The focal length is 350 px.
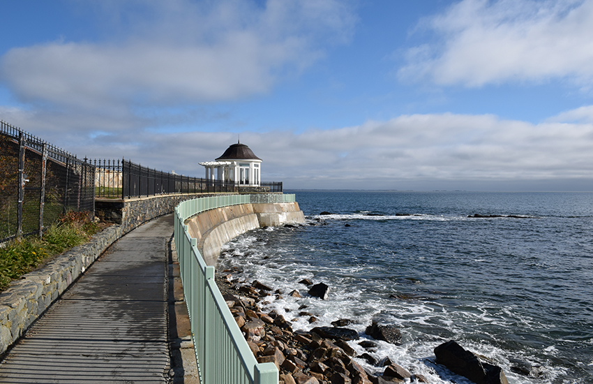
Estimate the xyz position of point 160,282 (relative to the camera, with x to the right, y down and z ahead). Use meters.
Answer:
(-3.05, 2.02, 7.74)

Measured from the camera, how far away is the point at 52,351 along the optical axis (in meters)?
4.69

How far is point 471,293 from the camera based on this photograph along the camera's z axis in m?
14.3

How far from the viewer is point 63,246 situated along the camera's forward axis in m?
8.73

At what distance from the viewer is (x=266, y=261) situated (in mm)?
19109

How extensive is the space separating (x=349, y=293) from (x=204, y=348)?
416 inches

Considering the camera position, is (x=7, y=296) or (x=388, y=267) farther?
(x=388, y=267)

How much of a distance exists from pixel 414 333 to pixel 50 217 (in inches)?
457

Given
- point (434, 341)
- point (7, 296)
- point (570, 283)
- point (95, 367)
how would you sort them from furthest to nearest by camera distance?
point (570, 283)
point (434, 341)
point (7, 296)
point (95, 367)

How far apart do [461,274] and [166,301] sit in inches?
621

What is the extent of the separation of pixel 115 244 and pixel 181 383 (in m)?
9.31

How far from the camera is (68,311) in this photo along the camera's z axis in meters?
6.00

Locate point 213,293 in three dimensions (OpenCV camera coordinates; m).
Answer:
(-0.77, 0.95, 3.24)

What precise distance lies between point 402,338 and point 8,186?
11.1m

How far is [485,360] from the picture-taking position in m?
8.65

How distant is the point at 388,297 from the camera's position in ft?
44.0

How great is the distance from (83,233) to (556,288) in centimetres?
1924

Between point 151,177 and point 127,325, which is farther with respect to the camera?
point 151,177

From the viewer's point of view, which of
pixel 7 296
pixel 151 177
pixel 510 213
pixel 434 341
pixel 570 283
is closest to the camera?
pixel 7 296

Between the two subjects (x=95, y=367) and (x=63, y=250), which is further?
(x=63, y=250)

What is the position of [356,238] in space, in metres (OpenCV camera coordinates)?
(5.33, 4.10, 30.56)

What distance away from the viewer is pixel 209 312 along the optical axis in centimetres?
356

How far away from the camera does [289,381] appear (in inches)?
234
